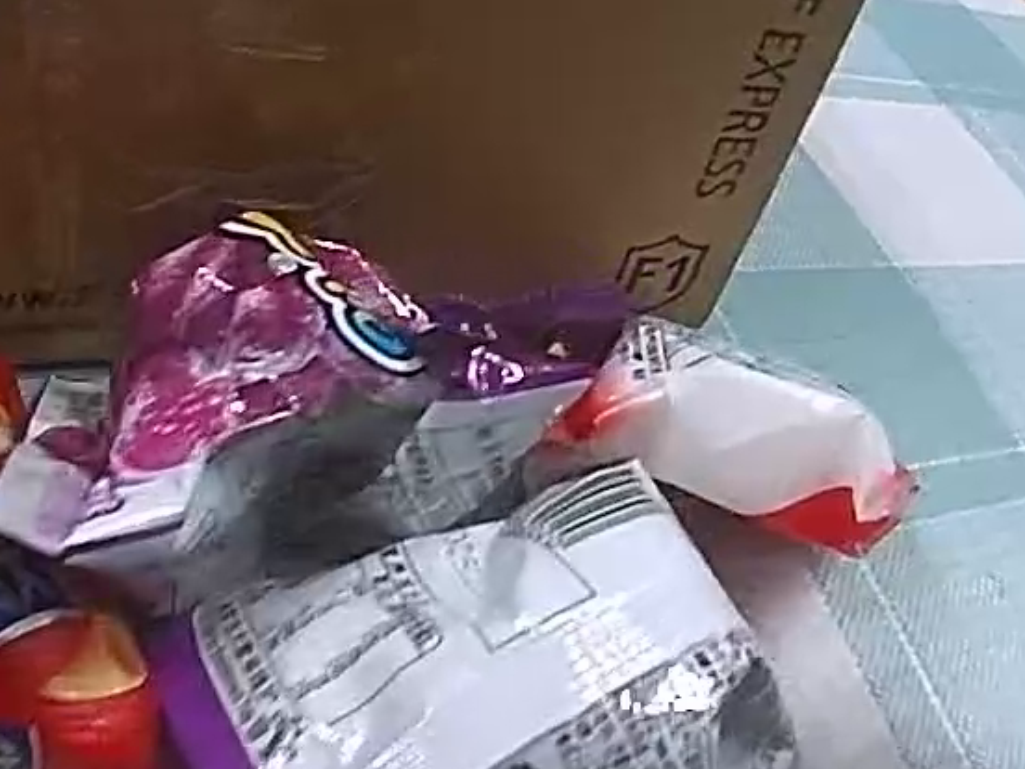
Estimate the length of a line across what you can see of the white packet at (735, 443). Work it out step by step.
Actual span ≈ 2.3 cm
Endpoints: (716, 508), (761, 363)
Span in pixels = sqrt((761 - 716)^2 + (508 - 363)^2) = 152 px
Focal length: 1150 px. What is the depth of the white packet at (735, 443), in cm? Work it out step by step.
Distance = focal length * actual span / span in pixels = 1150 * 2.3 / 152 = 17.4 cm
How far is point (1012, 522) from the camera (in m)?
0.220
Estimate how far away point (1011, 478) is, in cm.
22.9
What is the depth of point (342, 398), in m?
0.134
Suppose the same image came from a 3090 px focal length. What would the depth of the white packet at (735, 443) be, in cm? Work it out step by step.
Distance = focal length * actual span / span in pixels = 3090 * 2.3 / 152 = 46.8 cm
